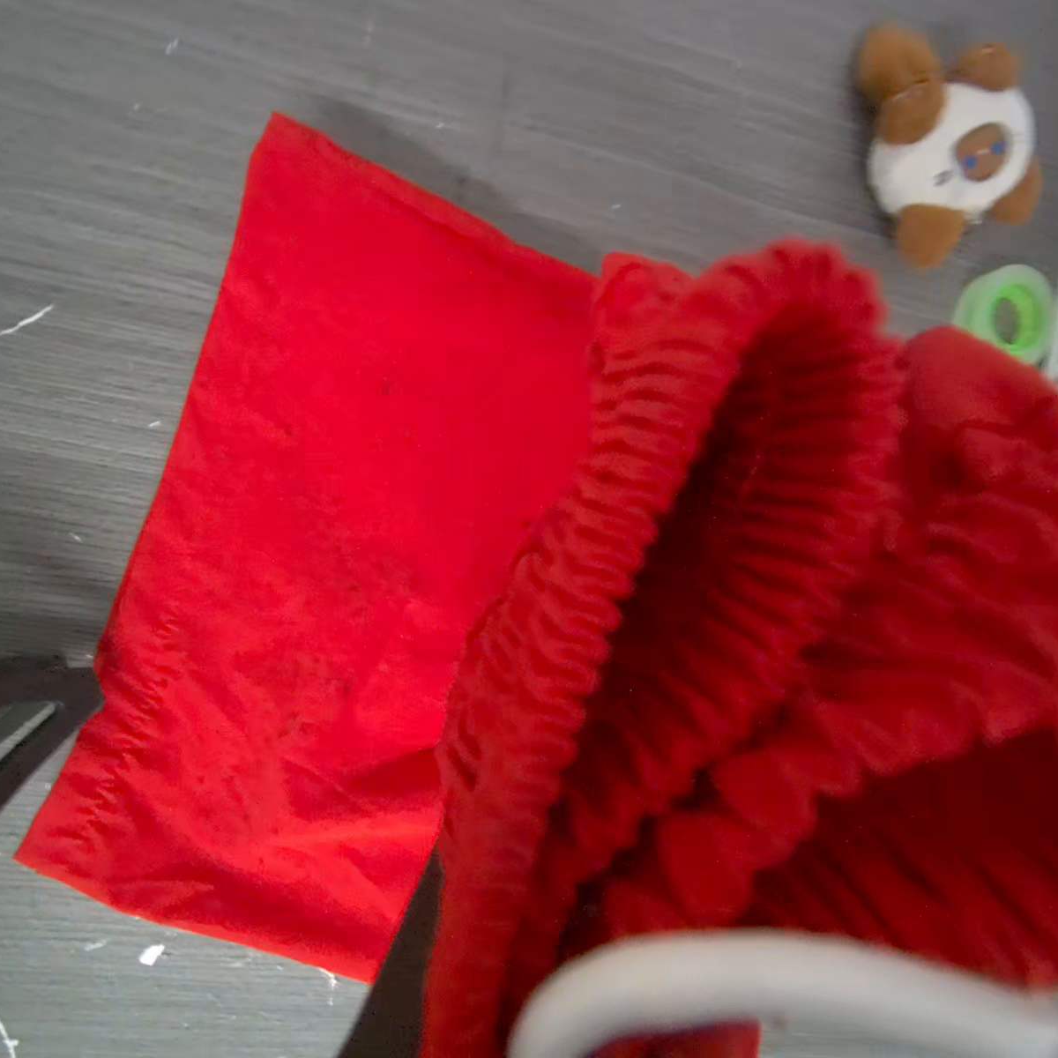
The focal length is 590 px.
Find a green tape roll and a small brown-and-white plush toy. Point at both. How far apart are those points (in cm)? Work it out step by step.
Green tape roll: at (1009, 316), depth: about 30.9 cm
Small brown-and-white plush toy: at (949, 146), depth: about 26.9 cm
Gap across the image: about 8.2 cm
Depth gap = 30.9 - 26.9 = 4.0 cm
Distance = sqrt(gap across the image^2 + depth gap^2) = sqrt(8.2^2 + 4.0^2) = 9.1 cm
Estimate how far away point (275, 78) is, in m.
0.26
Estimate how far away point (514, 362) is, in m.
0.27
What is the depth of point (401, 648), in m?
0.26
